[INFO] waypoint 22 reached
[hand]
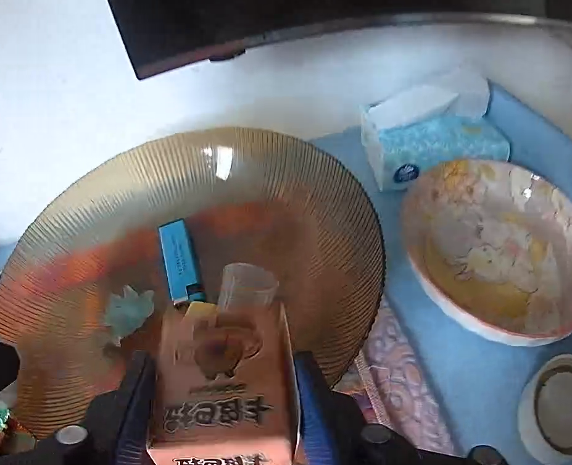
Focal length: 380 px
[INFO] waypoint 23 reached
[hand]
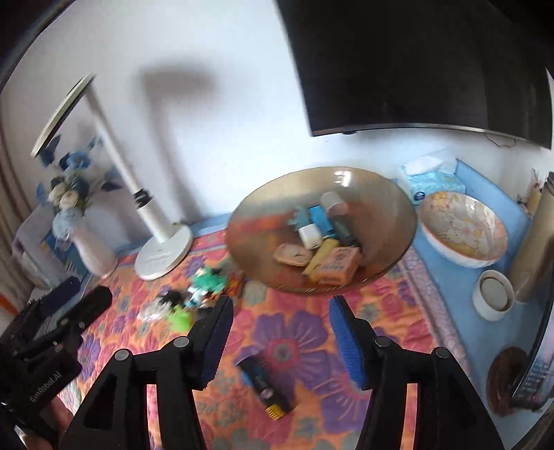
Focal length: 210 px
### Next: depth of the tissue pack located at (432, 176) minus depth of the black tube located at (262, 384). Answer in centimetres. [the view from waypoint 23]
13.2

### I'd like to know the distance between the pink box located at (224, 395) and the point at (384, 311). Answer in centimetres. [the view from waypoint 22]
18.4

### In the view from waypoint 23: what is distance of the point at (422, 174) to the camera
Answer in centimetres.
32.8

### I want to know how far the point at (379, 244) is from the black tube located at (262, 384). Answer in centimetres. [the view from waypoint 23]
24.8

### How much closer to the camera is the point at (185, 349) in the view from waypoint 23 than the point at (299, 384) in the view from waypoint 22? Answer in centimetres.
3.6

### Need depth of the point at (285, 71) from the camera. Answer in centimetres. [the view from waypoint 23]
29.3

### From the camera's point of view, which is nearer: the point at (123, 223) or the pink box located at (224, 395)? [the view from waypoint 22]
pink box located at (224, 395)

